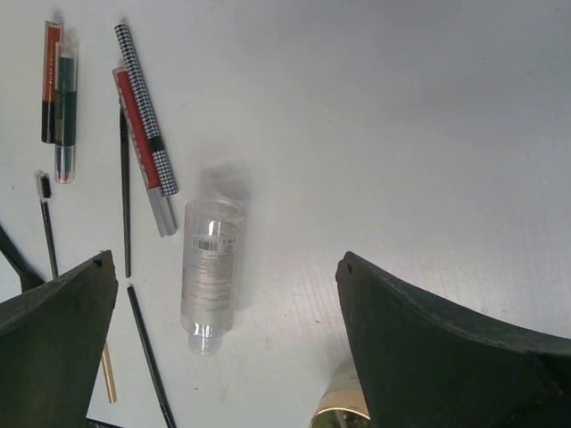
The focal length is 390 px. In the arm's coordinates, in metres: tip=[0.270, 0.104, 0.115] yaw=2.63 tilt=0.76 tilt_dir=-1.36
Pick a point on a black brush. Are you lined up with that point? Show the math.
Black brush: at (42, 177)
Spot straight below the gripper: (321, 191)
Offset right in the picture ≈ -0.285 m
Offset up in the picture ≈ -0.030 m, ignoring height (the point only appears above the landing spot because of the viewpoint)
Picture right, in the arm's axes = (cos(yaw), sin(yaw)) = (cos(2.63), sin(2.63)) = (-0.872, 0.490)
Picture up, in the arm's axes = (-sin(yaw), cos(yaw)) = (-0.490, -0.872)
Move = offset right · picture right + offset up · picture up = -0.285 · (-0.872, 0.490) + (-0.030) · (-0.490, -0.872) = (0.263, -0.113) m
Target = tip + move = (0.270, 0.104) + (0.263, -0.113) = (0.533, -0.009) m
Length of the move = √(0.263² + (-0.113)²) = 0.286 m
Lined up (within 0.02 m)? 0.286 ≥ 0.02, so no
